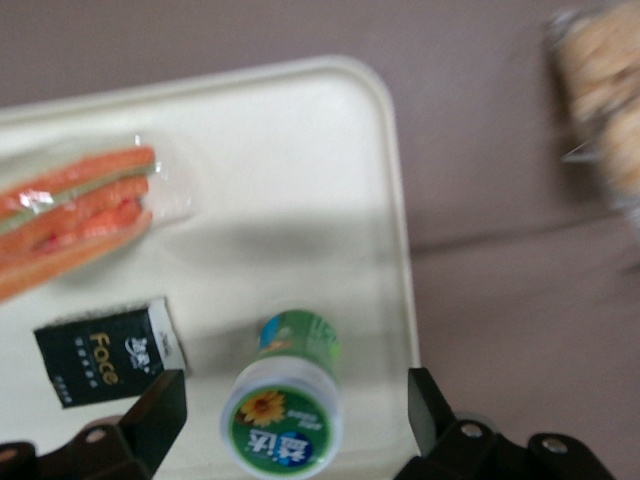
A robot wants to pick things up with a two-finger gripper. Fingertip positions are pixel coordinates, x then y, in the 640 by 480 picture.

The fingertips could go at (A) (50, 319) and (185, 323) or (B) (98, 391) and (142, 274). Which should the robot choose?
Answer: A

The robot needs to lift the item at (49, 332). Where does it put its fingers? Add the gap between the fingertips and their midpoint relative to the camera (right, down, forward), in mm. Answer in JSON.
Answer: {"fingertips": [[53, 303], [191, 341]], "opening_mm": 90, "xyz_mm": [-128, 52, 242]}

